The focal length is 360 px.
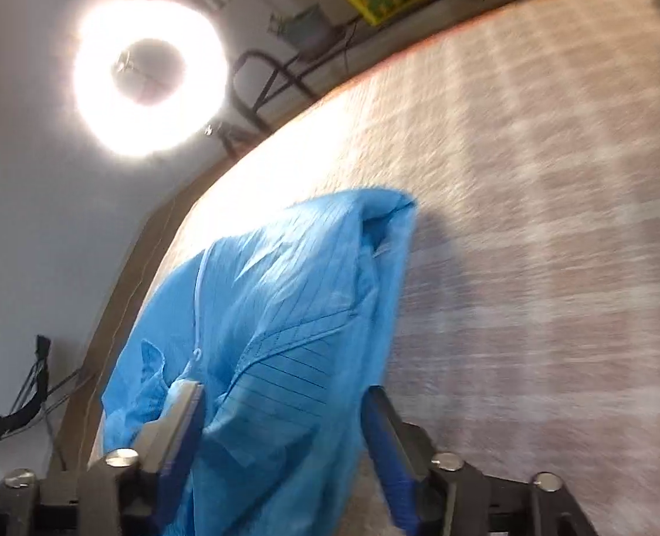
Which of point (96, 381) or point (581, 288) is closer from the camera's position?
point (581, 288)

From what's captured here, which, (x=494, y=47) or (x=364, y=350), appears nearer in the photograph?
(x=364, y=350)

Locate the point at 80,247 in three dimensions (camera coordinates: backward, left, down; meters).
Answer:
(-2.153, 1.786, -0.185)

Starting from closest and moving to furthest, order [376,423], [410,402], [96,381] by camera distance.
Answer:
1. [376,423]
2. [410,402]
3. [96,381]

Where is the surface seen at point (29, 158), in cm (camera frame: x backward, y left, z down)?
(-189.1, 216.3, -88.2)

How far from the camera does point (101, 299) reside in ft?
7.318

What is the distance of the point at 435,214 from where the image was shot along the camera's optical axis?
209mm

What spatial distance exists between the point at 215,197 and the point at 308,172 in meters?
0.270

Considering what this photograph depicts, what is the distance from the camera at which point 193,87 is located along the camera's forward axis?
563mm

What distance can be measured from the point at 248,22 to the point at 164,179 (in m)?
1.655

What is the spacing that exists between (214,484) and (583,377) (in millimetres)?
157

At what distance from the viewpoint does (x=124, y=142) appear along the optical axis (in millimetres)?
564

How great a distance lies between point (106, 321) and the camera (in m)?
2.036

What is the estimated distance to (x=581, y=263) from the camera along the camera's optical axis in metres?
0.133

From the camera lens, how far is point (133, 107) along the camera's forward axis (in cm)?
55.8

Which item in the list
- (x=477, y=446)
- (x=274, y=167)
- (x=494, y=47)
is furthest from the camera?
(x=274, y=167)

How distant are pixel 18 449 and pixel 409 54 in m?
2.728

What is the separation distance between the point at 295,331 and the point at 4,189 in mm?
2833

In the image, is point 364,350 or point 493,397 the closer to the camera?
point 493,397

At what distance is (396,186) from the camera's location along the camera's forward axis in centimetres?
24.9

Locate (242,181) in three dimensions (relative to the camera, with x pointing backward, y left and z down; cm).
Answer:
(-49.7, 12.2, -12.5)

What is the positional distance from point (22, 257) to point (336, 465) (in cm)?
267.2

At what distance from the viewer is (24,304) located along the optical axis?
177.2 cm
